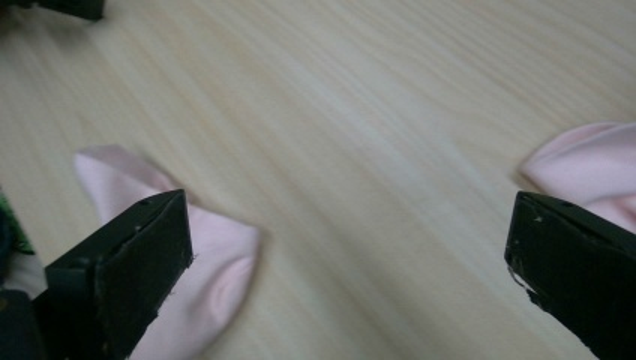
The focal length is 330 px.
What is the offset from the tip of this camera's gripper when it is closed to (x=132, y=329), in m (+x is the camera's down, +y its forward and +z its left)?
(0.023, -0.049, 0.045)

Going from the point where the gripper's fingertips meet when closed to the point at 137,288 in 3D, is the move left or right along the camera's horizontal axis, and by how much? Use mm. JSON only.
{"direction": "left", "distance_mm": 45}

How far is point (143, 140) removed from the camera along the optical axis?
219mm

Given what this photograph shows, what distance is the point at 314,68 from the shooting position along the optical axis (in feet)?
0.738

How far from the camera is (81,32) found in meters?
0.254

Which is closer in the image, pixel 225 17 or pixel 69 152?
pixel 69 152

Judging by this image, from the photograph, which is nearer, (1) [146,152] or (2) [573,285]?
(2) [573,285]

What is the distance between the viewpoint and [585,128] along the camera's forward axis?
0.644 ft

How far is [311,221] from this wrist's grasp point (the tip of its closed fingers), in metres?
0.083

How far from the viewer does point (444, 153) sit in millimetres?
198

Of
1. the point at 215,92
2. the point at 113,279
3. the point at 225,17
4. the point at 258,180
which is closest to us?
the point at 113,279

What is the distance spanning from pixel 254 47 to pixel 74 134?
0.140 meters

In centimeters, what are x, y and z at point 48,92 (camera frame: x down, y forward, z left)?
(-6.5, 23.9, 19.8)

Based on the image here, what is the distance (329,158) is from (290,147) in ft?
0.085

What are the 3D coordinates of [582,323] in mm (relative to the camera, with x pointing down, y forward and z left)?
(29, 66, -54)

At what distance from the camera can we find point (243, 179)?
0.669 ft

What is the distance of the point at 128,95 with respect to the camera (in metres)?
0.232

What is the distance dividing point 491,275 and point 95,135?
265mm

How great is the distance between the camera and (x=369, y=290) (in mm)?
178

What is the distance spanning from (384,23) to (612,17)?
151 mm

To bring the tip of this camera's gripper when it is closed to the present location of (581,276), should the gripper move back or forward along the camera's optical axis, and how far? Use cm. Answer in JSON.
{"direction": "back", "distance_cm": 4.6}

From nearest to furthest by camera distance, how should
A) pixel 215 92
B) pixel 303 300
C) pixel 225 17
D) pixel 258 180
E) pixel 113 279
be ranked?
pixel 113 279 → pixel 303 300 → pixel 258 180 → pixel 215 92 → pixel 225 17

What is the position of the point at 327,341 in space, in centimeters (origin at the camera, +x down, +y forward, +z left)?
(8.5, 17.2, -0.5)

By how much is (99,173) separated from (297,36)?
0.157 metres

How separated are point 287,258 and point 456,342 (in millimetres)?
99

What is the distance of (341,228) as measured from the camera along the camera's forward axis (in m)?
0.190

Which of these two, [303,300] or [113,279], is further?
[303,300]
